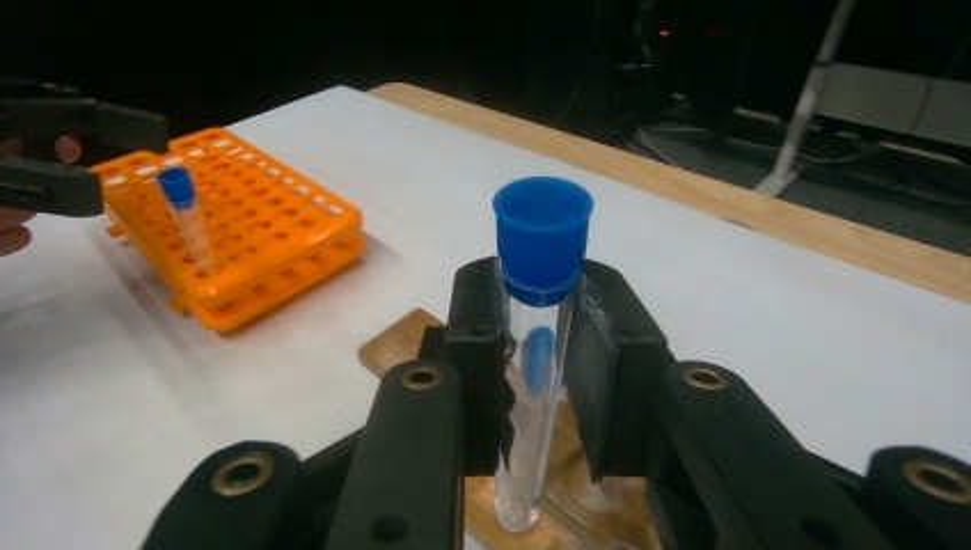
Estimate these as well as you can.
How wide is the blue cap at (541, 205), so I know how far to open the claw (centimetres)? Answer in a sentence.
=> The real-world width of the blue cap at (541, 205) is close to 1.3 centimetres.
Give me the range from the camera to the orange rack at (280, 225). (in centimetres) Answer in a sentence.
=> In this image, the depth of the orange rack at (280, 225) is roughly 34.9 centimetres.
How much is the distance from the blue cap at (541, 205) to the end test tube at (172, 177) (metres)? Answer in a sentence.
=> Taking depth into account, the blue cap at (541, 205) and the end test tube at (172, 177) are 0.264 metres apart.
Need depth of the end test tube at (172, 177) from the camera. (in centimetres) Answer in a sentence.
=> Relative to the camera, the end test tube at (172, 177) sits at a depth of 26.7 centimetres.
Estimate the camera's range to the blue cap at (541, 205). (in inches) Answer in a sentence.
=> The distance between the lens and the blue cap at (541, 205) is 3.0 inches.
